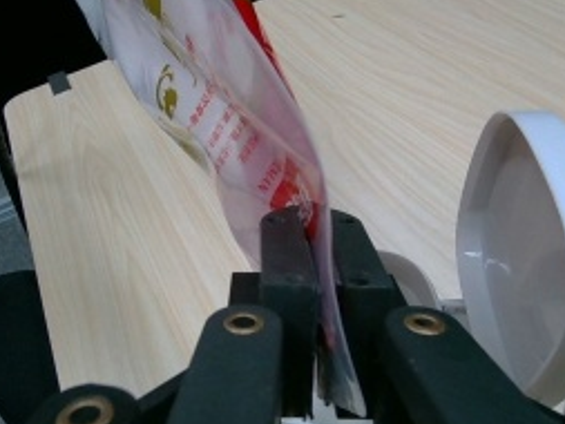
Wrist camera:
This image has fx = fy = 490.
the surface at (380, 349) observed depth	7 cm.
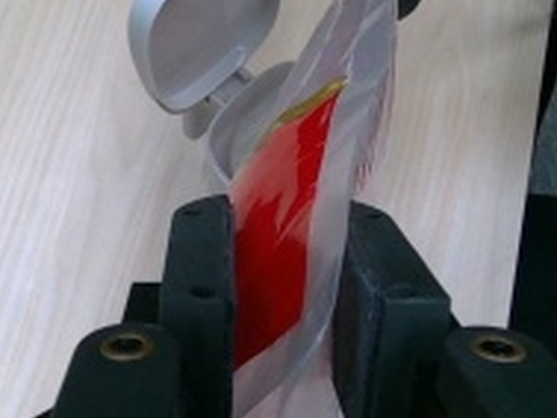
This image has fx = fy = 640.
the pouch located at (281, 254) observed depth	10 cm.
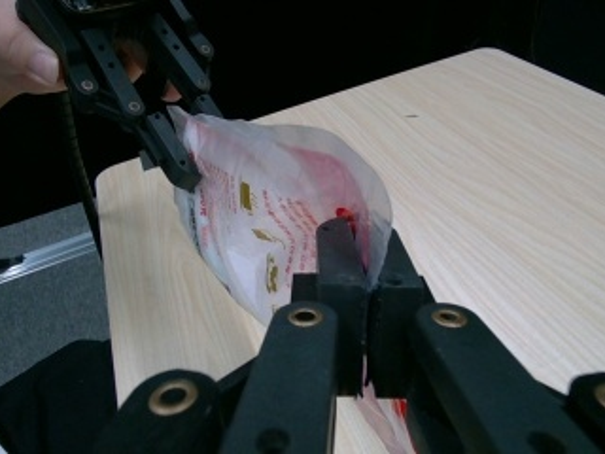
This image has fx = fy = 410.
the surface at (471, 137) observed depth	46 cm.
